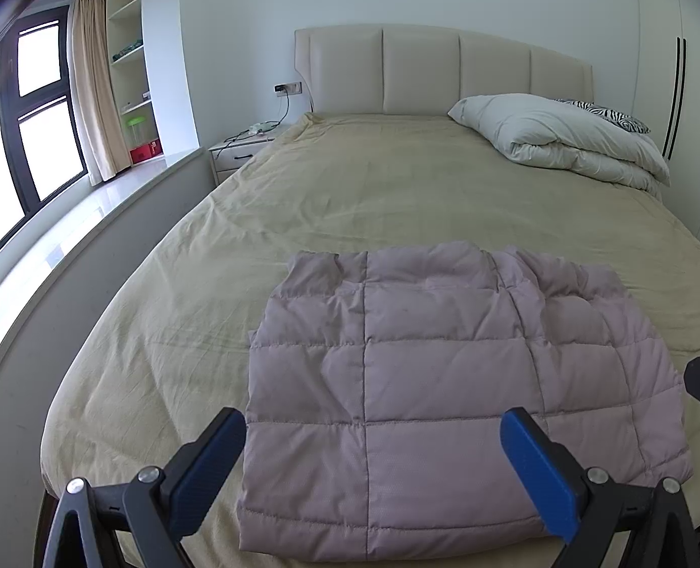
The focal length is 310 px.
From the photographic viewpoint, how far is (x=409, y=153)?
1.024 m

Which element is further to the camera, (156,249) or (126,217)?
(126,217)

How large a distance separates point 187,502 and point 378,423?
5.71 inches

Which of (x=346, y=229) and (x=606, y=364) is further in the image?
(x=346, y=229)

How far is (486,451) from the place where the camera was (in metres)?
0.164

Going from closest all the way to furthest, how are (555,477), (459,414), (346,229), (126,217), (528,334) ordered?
(555,477) → (459,414) → (528,334) → (346,229) → (126,217)

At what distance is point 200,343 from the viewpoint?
1.176ft

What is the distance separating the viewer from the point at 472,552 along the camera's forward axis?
0.461ft

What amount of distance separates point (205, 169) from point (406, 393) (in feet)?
7.488

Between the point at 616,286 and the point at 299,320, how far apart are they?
422mm

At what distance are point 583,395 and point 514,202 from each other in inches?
24.50

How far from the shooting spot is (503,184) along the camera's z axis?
0.793 metres

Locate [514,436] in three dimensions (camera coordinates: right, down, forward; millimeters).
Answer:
(58, 53, 89)

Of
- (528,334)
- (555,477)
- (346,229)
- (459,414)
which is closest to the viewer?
(555,477)

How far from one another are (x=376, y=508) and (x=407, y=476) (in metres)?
0.028

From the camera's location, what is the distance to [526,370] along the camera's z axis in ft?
0.643

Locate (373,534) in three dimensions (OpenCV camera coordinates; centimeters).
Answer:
(1.2, 15.1, 14.3)

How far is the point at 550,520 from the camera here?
0.172 ft

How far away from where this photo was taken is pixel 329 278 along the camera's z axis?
0.991 ft

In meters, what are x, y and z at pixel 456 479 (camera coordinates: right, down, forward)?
(0.065, 0.119, 0.155)

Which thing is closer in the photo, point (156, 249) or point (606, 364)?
point (606, 364)

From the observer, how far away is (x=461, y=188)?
74.9 cm

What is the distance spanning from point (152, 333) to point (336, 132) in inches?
51.50
